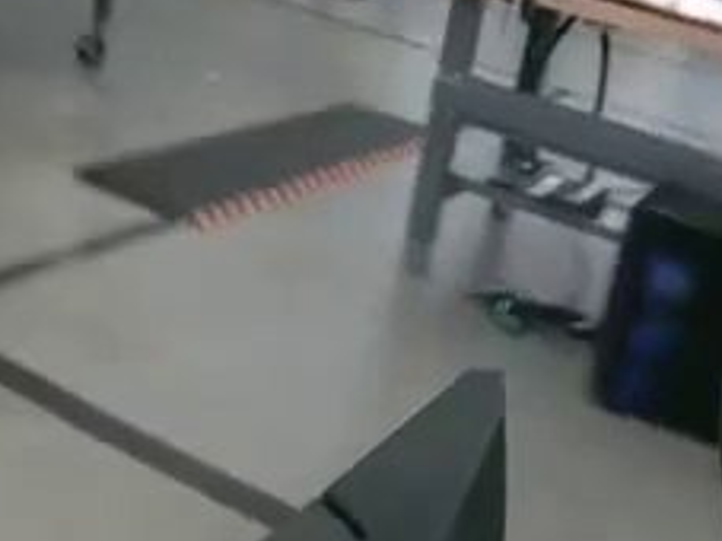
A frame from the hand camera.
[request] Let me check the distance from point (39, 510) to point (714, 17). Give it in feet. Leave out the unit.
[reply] 5.7
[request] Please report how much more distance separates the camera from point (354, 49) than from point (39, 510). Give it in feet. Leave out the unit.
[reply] 10.4
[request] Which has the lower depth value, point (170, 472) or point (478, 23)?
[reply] point (170, 472)
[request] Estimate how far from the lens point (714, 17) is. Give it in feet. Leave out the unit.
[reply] 7.5
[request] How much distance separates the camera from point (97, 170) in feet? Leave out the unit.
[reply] 10.0
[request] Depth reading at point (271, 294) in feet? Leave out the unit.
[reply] 8.3
